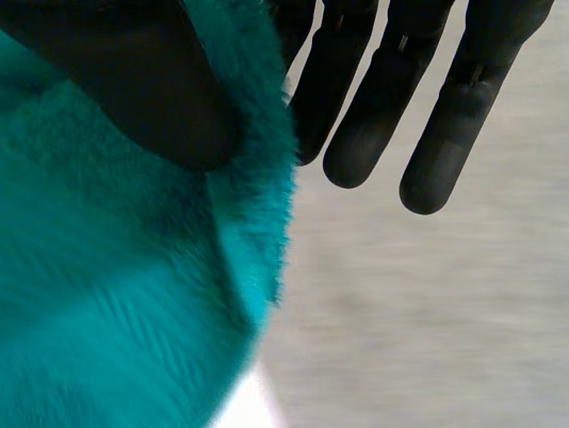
Looking through the camera, the surface at (399, 332) is about 54 centimetres away.
The camera sees the surface at (546, 84) at a depth of 49 centimetres.
The distance between the lens and the surface at (399, 294) is 54 centimetres.
The distance from the camera to the surface at (492, 250) comes out to 51 centimetres.
The range from the camera to the surface at (534, 139) is 49 centimetres.
In camera coordinates, the surface at (492, 269) has a depth of 51 centimetres.
